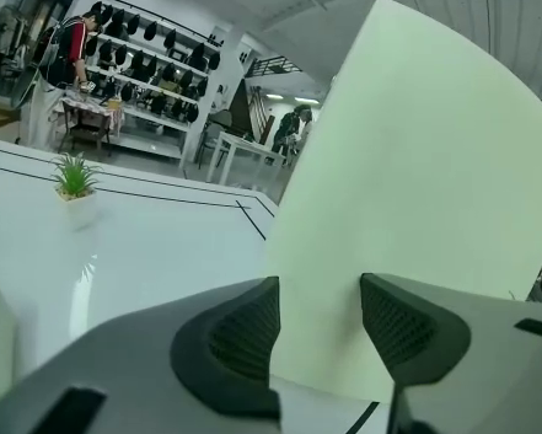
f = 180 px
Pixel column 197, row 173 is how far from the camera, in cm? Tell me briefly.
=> The depth of pixel column 197, row 173 is 287.4 centimetres.
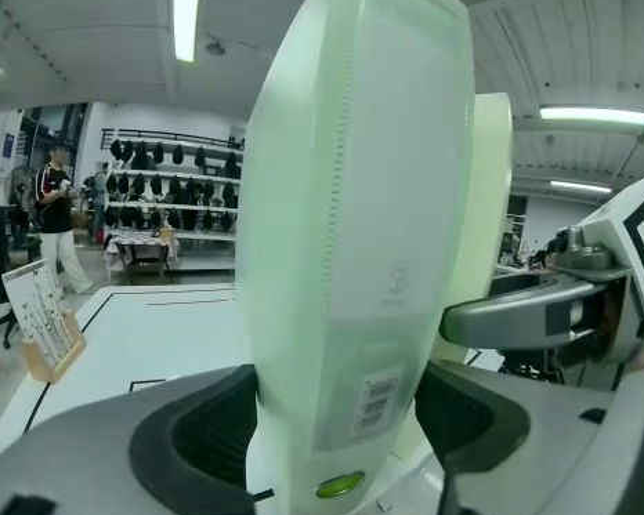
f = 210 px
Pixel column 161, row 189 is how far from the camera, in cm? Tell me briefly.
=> The depth of pixel column 161, row 189 is 233.8 centimetres.
